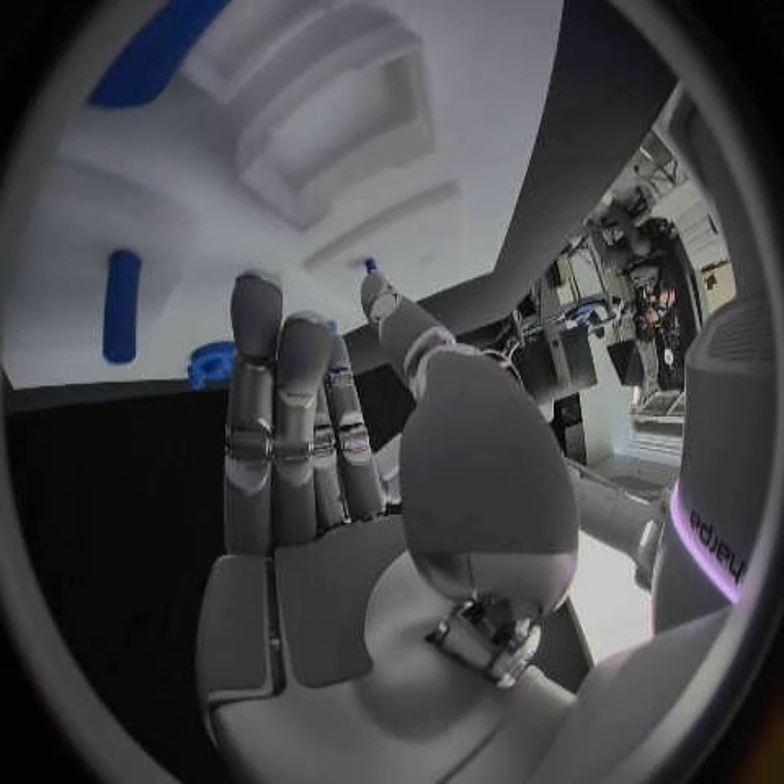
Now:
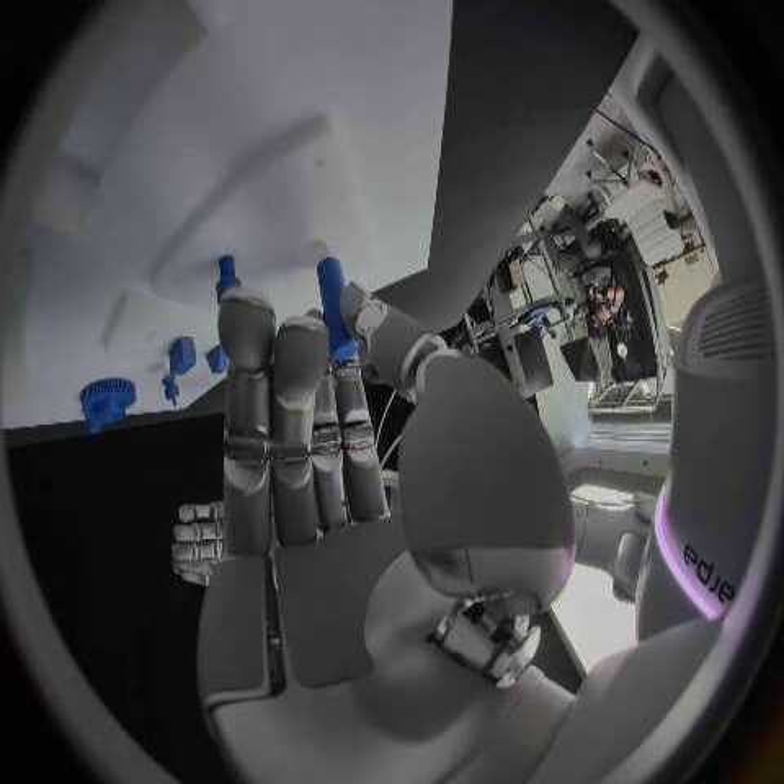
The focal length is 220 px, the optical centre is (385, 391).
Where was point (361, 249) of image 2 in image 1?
[452, 259]
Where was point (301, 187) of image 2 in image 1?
[431, 222]
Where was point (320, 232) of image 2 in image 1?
[432, 248]
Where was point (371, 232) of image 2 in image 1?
[461, 249]
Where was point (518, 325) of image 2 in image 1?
[565, 321]
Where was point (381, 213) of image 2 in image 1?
[471, 237]
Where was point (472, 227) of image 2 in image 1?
[530, 243]
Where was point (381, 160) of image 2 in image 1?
[480, 209]
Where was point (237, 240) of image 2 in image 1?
[382, 249]
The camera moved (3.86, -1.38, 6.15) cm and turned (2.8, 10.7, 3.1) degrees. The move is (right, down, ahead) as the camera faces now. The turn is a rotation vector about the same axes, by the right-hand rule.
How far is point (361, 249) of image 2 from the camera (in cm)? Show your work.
Match in image 1: (452, 259)
Lens distortion: too large to triangulate
Estimated depth: about 14.3 cm
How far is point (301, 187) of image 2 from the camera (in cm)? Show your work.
Match in image 1: (431, 222)
Lens distortion: too large to triangulate
Estimated depth: about 7.8 cm
